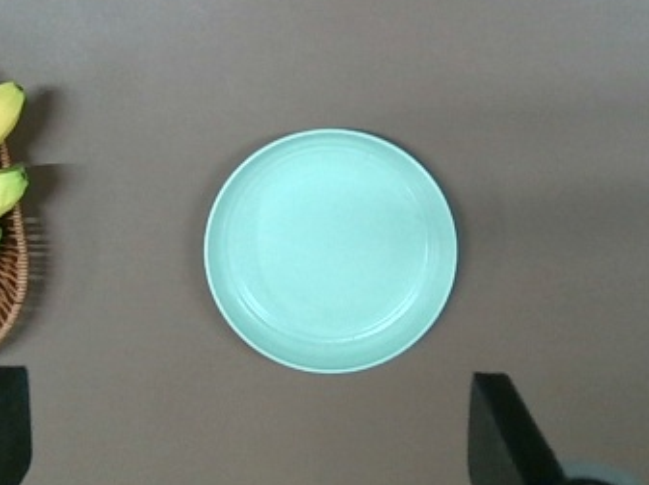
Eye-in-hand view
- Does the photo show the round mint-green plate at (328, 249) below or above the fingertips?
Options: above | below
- above
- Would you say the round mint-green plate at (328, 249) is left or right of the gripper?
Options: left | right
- right
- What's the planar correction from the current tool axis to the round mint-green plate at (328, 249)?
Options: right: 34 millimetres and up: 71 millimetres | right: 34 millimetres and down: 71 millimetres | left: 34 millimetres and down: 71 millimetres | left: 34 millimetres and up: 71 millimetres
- right: 34 millimetres and down: 71 millimetres
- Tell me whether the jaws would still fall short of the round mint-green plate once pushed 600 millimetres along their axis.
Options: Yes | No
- No
